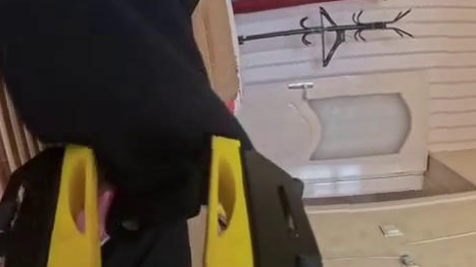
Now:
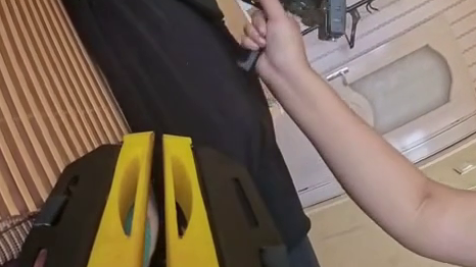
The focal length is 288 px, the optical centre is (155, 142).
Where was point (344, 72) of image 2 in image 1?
[307, 87]
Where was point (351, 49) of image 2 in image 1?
[324, 67]
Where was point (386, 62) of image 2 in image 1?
[352, 93]
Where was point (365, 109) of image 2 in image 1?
[314, 129]
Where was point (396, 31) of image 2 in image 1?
[375, 67]
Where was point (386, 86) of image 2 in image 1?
[343, 115]
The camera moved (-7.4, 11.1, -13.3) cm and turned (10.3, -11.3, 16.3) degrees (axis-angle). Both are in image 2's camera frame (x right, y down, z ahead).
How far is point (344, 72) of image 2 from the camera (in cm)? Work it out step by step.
Match in image 1: (307, 87)
Lens distortion: too large to triangulate
Estimated depth ≈ 217.5 cm
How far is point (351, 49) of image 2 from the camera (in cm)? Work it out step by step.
Match in image 1: (324, 67)
Lens distortion: too large to triangulate
Estimated depth ≈ 209.4 cm
